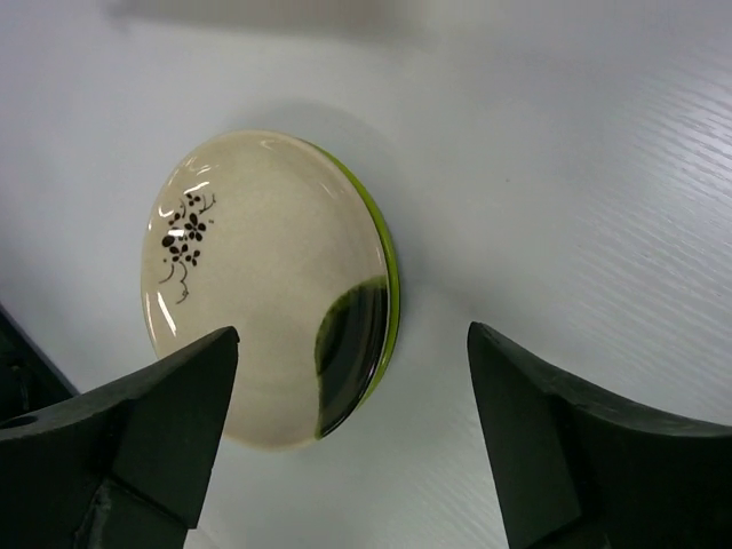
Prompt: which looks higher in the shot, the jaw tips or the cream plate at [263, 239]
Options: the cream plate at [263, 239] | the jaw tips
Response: the cream plate at [263, 239]

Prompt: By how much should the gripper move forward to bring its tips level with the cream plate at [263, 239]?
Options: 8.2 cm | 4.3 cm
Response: 8.2 cm

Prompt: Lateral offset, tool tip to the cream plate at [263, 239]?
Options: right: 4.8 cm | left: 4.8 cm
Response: left: 4.8 cm

